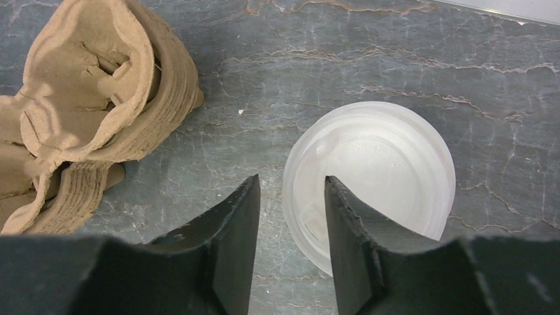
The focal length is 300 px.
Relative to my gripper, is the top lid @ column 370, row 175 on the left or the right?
right
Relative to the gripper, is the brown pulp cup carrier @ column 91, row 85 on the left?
yes
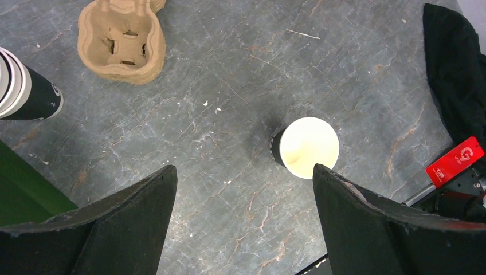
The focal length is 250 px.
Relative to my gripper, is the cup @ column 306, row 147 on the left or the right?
right
